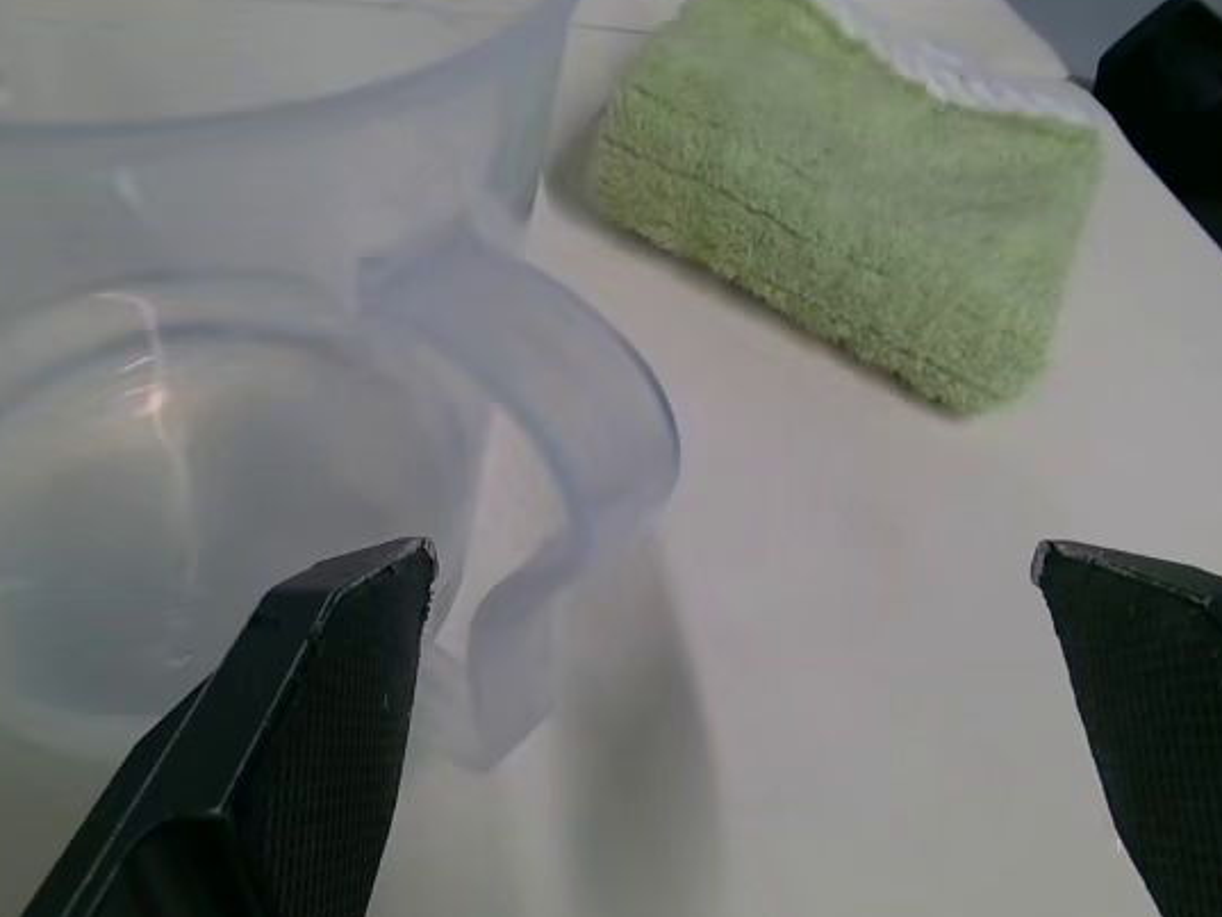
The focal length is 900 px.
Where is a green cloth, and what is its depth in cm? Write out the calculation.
Position in the image: (852, 192)
Edge pixels: (630, 63), (1061, 286)
Apparent span = √((1061 − 630)² + (286 − 63)²) = 485 px
Actual span ≈ 12.4 cm
Distance from the camera = focal length × actual span / apparent span = 900 × 12.4 / 485 = 23.0 cm
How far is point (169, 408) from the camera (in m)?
0.18
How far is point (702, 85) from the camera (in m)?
0.23
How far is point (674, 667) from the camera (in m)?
0.17
